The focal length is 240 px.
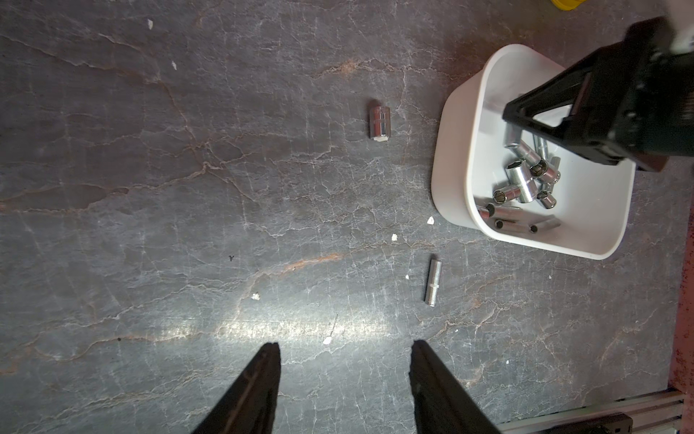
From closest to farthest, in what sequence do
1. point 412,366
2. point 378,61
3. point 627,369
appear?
point 412,366
point 378,61
point 627,369

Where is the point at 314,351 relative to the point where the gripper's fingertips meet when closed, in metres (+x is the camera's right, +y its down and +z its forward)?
(-0.028, 0.070, 0.135)

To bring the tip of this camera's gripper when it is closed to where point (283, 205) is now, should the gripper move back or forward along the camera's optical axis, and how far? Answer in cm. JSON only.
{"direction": "forward", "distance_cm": 12.0}

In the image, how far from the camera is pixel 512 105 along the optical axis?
0.24 meters

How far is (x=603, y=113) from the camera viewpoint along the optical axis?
160 mm

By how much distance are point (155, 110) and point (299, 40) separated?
128 mm

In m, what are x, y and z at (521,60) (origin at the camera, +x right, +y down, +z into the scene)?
(0.163, -0.133, 0.223)

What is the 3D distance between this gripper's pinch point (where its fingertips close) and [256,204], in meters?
0.15

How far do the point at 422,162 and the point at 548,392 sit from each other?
0.37 meters

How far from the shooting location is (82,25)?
6.55 inches

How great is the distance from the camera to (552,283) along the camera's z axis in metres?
0.34

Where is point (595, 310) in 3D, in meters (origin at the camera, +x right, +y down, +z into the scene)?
(0.394, 0.138, 0.380)

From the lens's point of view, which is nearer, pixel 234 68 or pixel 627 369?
pixel 234 68

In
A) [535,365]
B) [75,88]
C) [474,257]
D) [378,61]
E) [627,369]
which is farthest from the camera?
[627,369]

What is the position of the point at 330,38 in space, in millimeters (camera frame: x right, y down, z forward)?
(-13, -152, 224)

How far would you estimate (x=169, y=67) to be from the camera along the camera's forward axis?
18.4 centimetres

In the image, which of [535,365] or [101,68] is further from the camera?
[535,365]

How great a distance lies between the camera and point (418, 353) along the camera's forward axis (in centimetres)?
8.8

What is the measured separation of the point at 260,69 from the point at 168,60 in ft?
0.22

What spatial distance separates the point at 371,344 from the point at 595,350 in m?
0.40

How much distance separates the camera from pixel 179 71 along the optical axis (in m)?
0.19

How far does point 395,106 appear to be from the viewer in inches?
9.80

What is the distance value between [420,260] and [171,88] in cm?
26.7

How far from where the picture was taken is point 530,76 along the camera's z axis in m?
0.24

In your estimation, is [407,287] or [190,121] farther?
[407,287]

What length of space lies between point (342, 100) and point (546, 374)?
0.44 meters

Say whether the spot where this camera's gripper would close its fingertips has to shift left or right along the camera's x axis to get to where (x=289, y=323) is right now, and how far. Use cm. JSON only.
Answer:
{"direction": "left", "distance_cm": 5.0}
